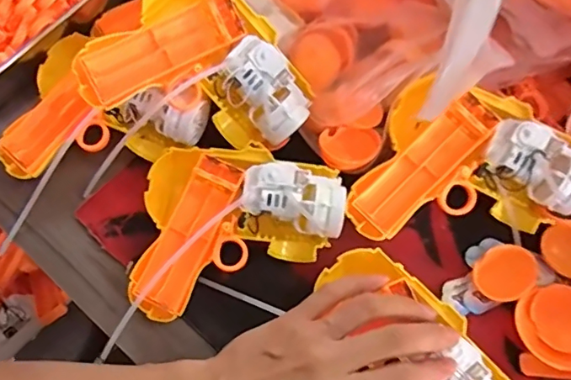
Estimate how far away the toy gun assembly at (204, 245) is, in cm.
35.7
